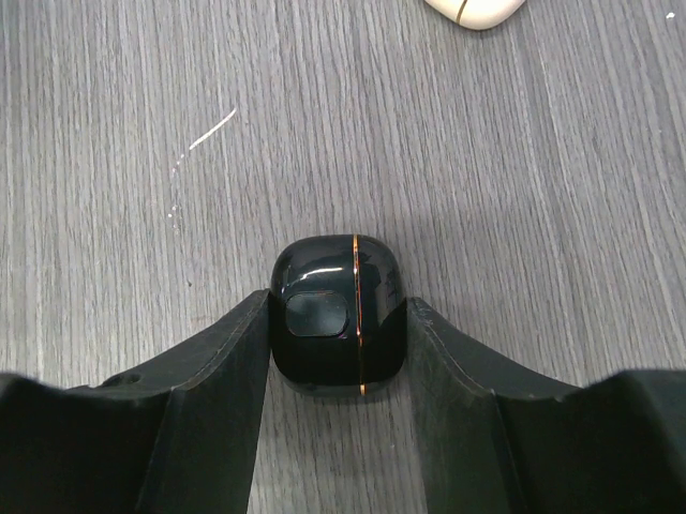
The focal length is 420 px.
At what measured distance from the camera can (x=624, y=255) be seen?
0.500 ft

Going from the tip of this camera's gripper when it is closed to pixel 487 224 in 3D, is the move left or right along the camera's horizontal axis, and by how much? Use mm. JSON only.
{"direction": "right", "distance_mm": 56}

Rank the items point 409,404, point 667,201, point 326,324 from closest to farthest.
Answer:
point 409,404 → point 326,324 → point 667,201

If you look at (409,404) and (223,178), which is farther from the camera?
(223,178)

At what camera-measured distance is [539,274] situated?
0.500 ft

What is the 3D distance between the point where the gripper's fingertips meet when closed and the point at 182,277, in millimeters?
59

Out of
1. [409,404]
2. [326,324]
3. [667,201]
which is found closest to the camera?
[409,404]

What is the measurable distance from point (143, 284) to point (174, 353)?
0.266 feet

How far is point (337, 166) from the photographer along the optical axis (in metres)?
0.161

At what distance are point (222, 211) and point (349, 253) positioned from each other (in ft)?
0.186

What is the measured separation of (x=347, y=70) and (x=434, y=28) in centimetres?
3.9

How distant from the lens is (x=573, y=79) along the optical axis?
0.162 meters

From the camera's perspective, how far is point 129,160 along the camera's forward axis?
0.164 metres

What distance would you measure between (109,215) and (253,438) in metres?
0.122

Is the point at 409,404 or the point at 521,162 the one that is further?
the point at 521,162

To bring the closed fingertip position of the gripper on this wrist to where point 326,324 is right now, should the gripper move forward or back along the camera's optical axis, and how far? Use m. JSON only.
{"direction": "back", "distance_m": 0.021}

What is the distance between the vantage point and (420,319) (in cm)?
11.5

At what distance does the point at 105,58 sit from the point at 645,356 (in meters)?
0.237

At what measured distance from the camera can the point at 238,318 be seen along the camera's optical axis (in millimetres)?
113

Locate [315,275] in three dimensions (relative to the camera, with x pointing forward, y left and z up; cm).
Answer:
(13.2, 0.9, -0.6)

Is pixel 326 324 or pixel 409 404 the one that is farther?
pixel 326 324

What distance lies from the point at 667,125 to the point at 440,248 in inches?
3.93

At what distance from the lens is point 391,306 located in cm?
13.3

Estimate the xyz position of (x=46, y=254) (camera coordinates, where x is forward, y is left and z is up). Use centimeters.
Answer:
(16.0, 11.5, 0.1)

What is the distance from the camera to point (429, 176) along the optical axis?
159 mm

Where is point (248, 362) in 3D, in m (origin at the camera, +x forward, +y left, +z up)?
(0.086, 0.020, -0.022)

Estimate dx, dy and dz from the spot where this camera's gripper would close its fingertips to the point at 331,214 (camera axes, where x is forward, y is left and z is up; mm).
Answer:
(9, 2, 34)
